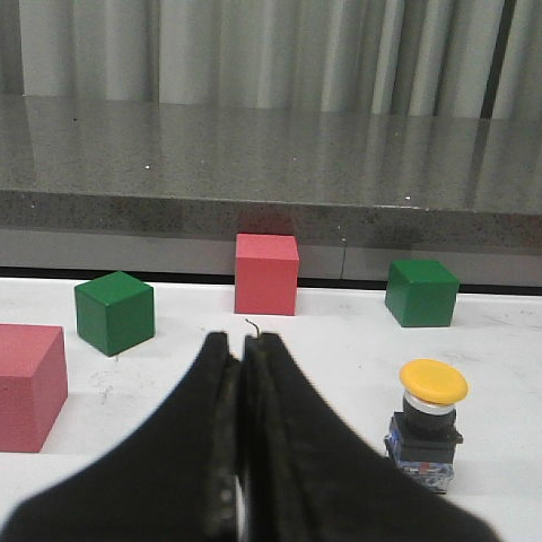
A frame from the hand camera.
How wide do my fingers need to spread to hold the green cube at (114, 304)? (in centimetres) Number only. 6.4
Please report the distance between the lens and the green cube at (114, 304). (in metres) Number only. 0.446
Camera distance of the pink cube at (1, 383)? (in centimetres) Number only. 33.5
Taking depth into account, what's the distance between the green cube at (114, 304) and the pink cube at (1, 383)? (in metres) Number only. 0.123
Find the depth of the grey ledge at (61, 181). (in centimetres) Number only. 59.1
